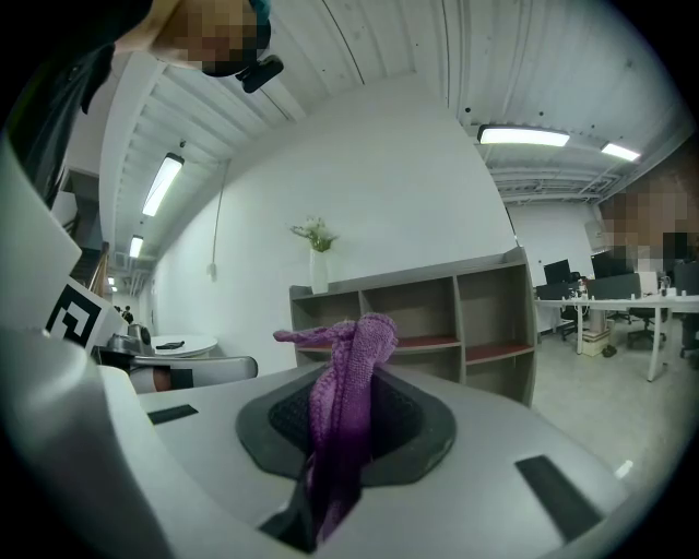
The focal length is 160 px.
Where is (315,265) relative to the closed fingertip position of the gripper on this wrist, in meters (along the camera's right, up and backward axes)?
(-0.136, 0.111, -0.539)

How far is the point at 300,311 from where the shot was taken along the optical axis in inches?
27.44

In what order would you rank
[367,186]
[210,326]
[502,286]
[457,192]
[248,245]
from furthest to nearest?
1. [210,326]
2. [248,245]
3. [367,186]
4. [457,192]
5. [502,286]

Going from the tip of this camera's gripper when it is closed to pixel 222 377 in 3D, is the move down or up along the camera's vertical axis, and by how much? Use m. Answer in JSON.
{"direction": "down", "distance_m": 0.043}

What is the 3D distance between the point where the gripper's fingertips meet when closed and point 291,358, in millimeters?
826

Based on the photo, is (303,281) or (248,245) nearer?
(303,281)

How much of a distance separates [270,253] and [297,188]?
42.2 centimetres

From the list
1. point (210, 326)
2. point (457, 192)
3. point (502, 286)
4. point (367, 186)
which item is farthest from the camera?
point (210, 326)

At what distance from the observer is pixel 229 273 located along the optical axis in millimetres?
1042

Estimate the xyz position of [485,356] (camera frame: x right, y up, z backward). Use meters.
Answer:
(0.417, -0.237, -0.401)

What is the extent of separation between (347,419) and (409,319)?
1.916 ft

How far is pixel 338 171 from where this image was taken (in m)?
0.793

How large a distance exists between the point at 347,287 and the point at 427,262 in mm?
341

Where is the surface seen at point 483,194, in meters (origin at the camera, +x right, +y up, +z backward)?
(0.558, 0.362, -0.540)

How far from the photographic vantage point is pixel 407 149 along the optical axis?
0.669 metres

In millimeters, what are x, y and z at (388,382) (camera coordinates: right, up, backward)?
(19, -51, -73)

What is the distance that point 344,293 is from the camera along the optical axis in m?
0.585

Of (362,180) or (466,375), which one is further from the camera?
(362,180)

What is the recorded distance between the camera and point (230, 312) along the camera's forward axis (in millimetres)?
1003

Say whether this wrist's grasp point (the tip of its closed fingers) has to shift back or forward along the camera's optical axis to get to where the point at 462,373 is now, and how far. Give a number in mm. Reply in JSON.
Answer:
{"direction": "forward", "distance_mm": 305}

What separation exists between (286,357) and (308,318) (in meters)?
0.283

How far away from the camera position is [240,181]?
114.5 centimetres

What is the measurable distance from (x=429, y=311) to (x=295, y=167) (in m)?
1.121

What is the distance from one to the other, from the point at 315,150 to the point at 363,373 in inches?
47.51

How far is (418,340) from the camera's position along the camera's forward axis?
0.548m

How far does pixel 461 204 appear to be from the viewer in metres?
0.572

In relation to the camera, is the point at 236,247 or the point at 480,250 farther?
the point at 236,247
